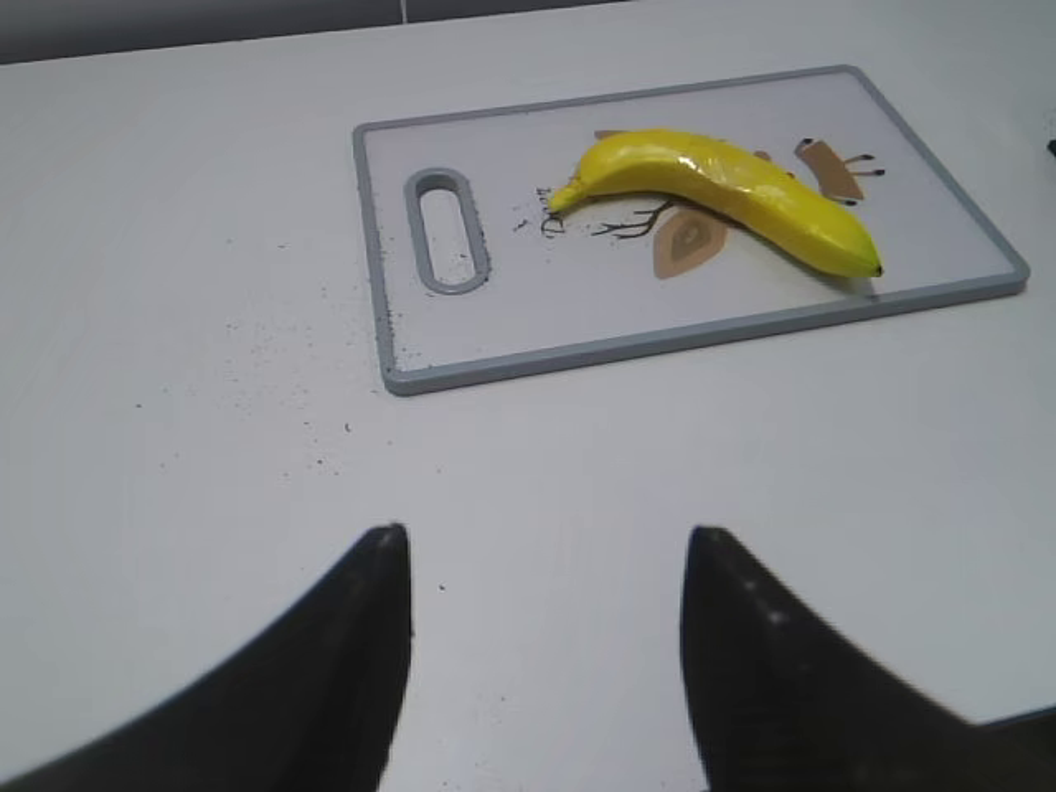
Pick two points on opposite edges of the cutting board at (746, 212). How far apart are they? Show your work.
Actual size ≈ 36.4 cm
Endpoints: (368, 261), (957, 185)
Size in pixels = √((957 - 368)² + (261 - 185)²) = 594 px
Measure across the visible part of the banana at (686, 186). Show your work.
Actual size ≈ 16.5 cm
Endpoints: (579, 163), (863, 226)
Size in pixels = √((863 - 579)² + (226 - 163)²) = 291 px
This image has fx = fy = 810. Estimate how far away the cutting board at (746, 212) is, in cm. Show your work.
Depth = focal length · actual size / size in pixels = 810 · 36.4 / 594 = 49.6 cm
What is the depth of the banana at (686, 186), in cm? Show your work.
Depth = focal length · actual size / size in pixels = 810 · 16.5 / 291 = 45.9 cm
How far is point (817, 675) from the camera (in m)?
0.080
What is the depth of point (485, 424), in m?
0.410
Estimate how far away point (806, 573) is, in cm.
35.4
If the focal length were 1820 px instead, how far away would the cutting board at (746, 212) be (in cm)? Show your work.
Depth = focal length · actual size / size in pixels = 1820 · 36.4 / 594 = 111.5 cm
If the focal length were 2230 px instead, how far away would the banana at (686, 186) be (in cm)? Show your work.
Depth = focal length · actual size / size in pixels = 2230 · 16.5 / 291 = 126.4 cm
